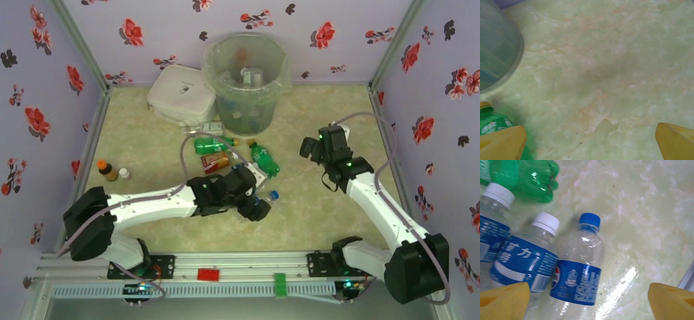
lateral offset of the green bottle at pixel 493,123 from the gripper fingers?
A. 16 cm to the left
B. 16 cm to the right
Answer: A
What forward distance along the tool axis separates the fingertips from the green bottle at pixel 493,123?
A. 10 cm
B. 1 cm
C. 2 cm
D. 5 cm
Answer: A
